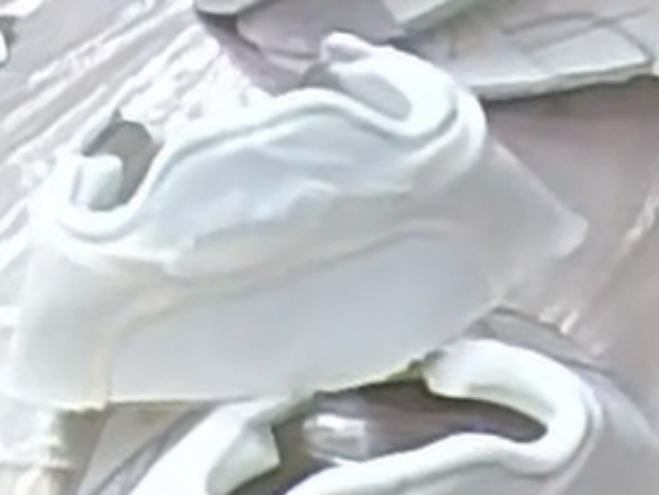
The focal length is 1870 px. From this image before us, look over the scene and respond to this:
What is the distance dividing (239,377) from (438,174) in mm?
87

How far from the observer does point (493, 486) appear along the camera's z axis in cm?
52.7

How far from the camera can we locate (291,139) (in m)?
0.547

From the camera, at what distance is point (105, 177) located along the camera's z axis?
0.590 meters

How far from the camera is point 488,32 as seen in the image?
80.5 cm

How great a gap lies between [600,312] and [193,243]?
0.634ft

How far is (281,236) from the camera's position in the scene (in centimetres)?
55.0

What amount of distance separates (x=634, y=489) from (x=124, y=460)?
0.572ft

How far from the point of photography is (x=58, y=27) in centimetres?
89.3

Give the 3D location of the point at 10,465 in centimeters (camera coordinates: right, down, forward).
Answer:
(-11.3, 7.7, 65.8)

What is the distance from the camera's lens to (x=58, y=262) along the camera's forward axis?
0.563 m

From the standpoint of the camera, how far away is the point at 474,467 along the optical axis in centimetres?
52.0

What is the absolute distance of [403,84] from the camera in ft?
1.934

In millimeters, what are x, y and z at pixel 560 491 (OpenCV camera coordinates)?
(67, 71, 544)

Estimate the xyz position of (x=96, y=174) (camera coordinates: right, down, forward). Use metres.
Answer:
(-0.074, -0.023, 0.586)
